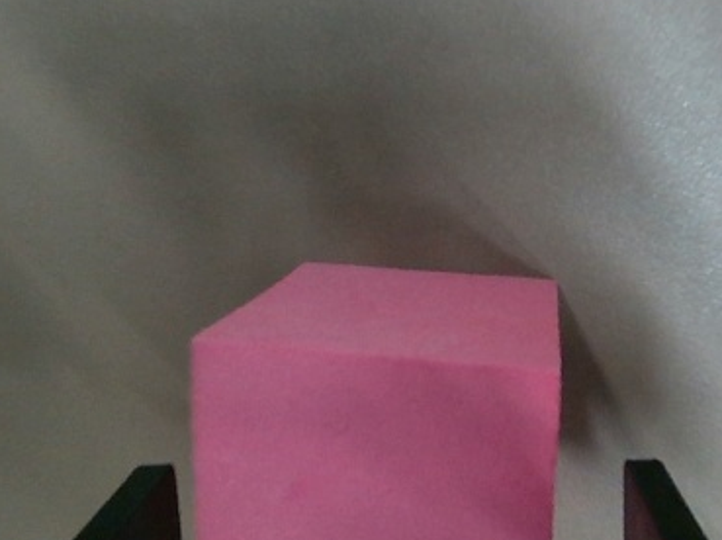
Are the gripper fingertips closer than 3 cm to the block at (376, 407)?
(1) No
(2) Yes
(1)
